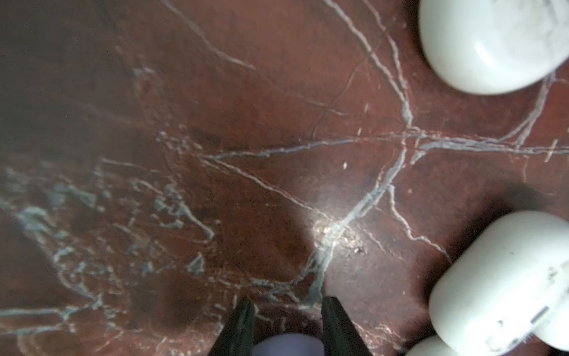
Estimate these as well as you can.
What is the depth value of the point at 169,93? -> around 68 mm
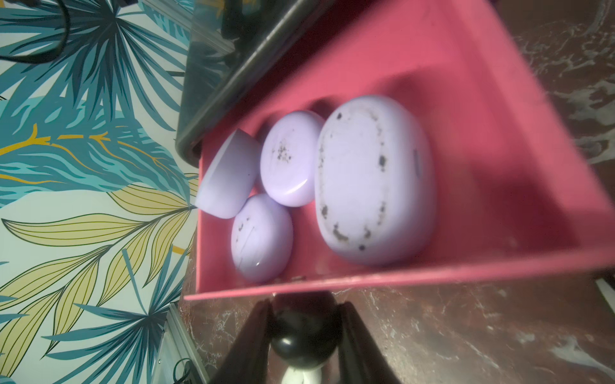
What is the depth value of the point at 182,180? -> around 622 mm
